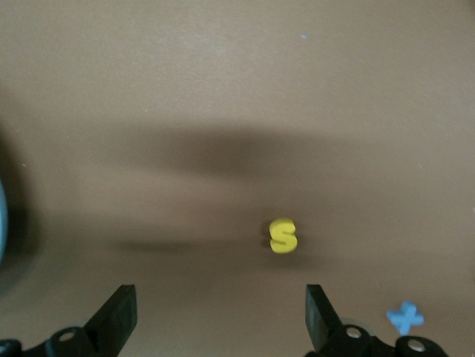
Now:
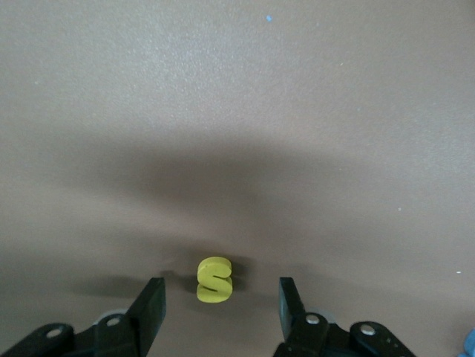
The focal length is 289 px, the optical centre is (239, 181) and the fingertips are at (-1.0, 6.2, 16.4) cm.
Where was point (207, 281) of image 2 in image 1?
[277, 236]
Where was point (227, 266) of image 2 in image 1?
[292, 224]
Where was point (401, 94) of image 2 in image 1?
[413, 76]
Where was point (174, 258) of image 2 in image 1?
[251, 221]
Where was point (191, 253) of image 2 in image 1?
[262, 216]
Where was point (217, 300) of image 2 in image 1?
[286, 251]
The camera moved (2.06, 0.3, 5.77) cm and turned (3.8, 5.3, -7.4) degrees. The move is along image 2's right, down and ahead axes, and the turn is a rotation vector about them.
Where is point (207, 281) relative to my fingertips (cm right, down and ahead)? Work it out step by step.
In image 1: (277, 236)
Lens distortion: small
With the camera's turn undone = (277, 236) rotated by (-3.8, -5.3, 7.4) degrees = (242, 258)
Disparity in x = 242 - 207 = 35 px
Pixels from centre = 242 - 239 = 3 px
Depth = (focal length * move right - pixels from centre * move ahead) / disparity = (289 * 2.06 - 3 * 5.77) / 35 = (595.34 - 17.31) / 35 = 578.03 / 35 = 16.5 cm
Right of the camera = (x - centre x) * depth / focal length = (207 - 239) * 16.5 / 289 = -1.8 cm
Down from the camera = (y - centre y) * depth / focal length = (281 - 181) * 16.5 / 289 = 5.7 cm
From the fingertips = (right, down, depth) - fingertips = (-1.8, 5.7, 16.5) - (-1.0, 6.2, 16.4) = (-0.8, -0.5, 0.1) cm
Would closing now pinch that exact spot? yes
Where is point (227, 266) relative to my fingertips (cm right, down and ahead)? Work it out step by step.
In image 1: (292, 224)
Lens distortion: small
With the camera's turn undone = (292, 224) rotated by (-3.8, -5.3, 7.4) degrees = (258, 248)
Disparity in x = 258 - 227 = 31 px
Pixels from centre = 258 - 239 = 19 px
Depth = (focal length * move right - pixels from centre * move ahead) / disparity = (289 * 2.06 - 19 * 5.77) / 31 = (595.34 - 109.63) / 31 = 485.71 / 31 = 15.7 cm
Right of the camera = (x - centre x) * depth / focal length = (227 - 239) * 15.7 / 289 = -0.7 cm
Down from the camera = (y - centre y) * depth / focal length = (266 - 181) * 15.7 / 289 = 4.6 cm
From the fingertips = (right, down, depth) - fingertips = (-0.7, 4.6, 15.7) - (-1.0, 6.2, 16.4) = (0.3, -1.6, -0.7) cm
Would closing now pinch that exact spot? maybe
